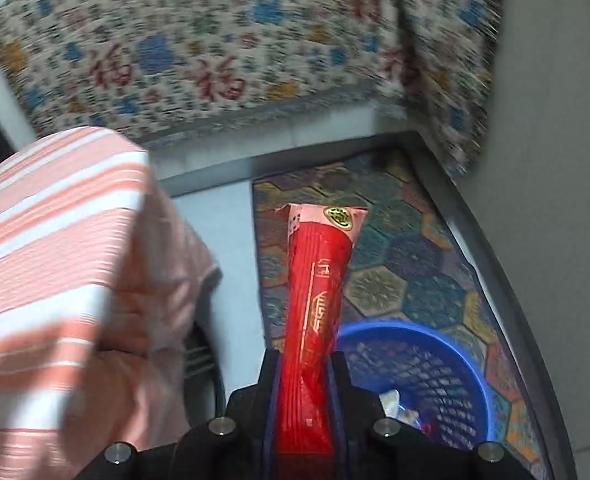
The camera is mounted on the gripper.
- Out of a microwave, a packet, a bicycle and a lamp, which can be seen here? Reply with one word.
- Packet
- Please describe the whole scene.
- A dark gripper holds up a slim red item in the foreground. Below it are a blue round container with some things inside and a floor covering with a colourful hexagon design. Striped fabric hangs on the left, and floral fabric hangs across the back.
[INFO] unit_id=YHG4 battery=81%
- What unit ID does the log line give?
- YHG4
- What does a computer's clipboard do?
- It temporarily holds text or files you have copied or cut so you can paste them elsewhere.
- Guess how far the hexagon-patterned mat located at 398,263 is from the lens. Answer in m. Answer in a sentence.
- The hexagon-patterned mat located at 398,263 is at a depth of 0.731m.
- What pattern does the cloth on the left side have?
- It has pinkish-orange and white stripes.
